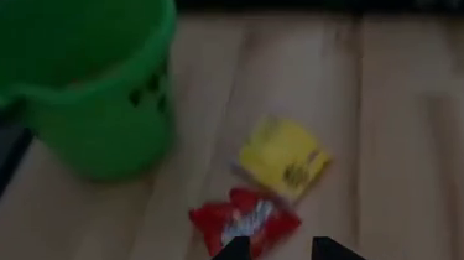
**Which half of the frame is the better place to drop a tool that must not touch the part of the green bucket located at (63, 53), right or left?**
right

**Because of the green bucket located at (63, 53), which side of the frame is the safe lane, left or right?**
right

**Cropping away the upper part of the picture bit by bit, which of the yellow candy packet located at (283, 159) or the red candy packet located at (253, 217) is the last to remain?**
the red candy packet

